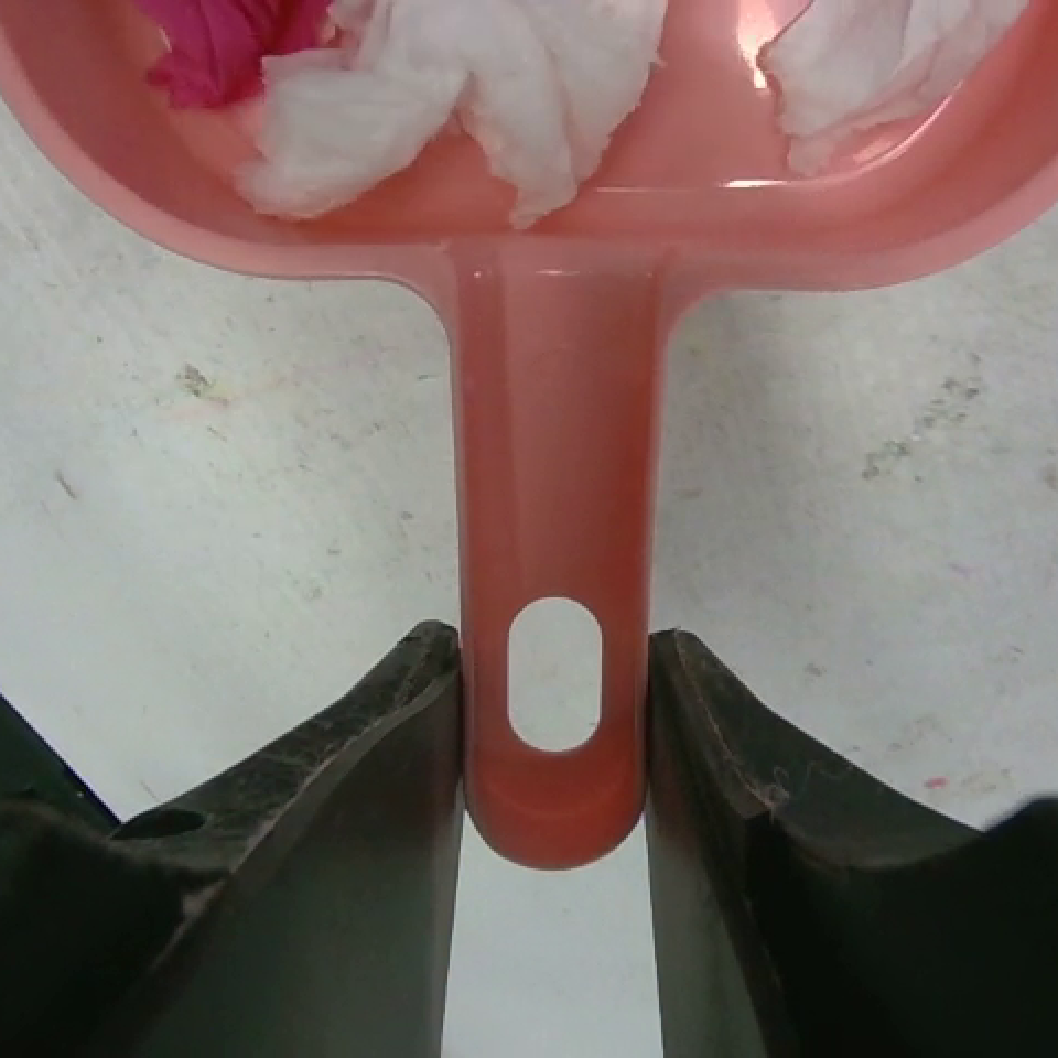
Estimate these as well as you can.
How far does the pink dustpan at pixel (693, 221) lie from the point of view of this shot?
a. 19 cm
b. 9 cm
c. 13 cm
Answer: c
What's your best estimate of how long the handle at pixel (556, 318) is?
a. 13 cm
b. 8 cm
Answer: b
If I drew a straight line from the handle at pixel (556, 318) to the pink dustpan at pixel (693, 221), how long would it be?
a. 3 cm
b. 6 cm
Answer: a
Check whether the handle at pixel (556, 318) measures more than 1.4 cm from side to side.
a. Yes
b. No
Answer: a
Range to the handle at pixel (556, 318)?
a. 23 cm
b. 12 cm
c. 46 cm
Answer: b
